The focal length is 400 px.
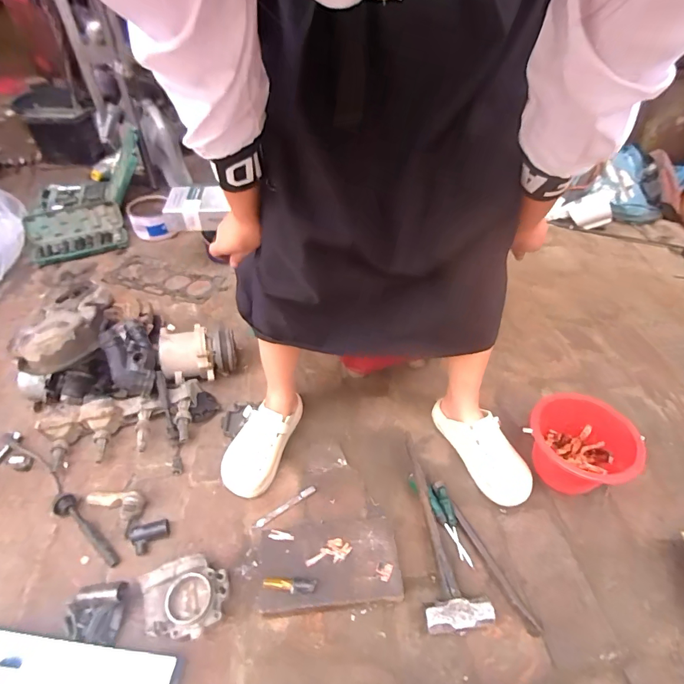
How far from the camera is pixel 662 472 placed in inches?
32.48

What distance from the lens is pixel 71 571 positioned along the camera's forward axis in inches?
26.69

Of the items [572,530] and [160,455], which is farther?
[160,455]

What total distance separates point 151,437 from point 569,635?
0.815m

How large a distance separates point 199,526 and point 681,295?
149.0 cm

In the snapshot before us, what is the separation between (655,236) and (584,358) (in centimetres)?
72.8

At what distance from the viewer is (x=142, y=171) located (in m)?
1.580

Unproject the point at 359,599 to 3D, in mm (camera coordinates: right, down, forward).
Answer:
(27, 390, 609)

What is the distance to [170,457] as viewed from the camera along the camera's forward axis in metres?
0.823

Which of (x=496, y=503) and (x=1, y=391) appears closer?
(x=496, y=503)

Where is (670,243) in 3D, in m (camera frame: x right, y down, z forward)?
(1.137, -0.341, 1.389)

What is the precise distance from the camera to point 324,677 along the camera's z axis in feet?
1.953

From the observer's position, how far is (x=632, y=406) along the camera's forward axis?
36.48 inches

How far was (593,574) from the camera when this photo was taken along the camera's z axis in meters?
0.681

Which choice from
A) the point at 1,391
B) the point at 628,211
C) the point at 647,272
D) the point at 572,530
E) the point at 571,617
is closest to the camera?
the point at 571,617

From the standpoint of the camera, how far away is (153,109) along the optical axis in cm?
143.7

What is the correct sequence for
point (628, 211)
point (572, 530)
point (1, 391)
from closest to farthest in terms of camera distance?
point (572, 530) → point (1, 391) → point (628, 211)

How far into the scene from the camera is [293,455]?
83.9 centimetres

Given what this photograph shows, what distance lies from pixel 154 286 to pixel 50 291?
28.4cm

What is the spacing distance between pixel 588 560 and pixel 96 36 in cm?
210.3

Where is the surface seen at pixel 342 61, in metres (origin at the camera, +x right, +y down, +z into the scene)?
(0.000, -0.303, 0.434)

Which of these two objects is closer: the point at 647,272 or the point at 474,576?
the point at 474,576

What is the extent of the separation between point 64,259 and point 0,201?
316 mm
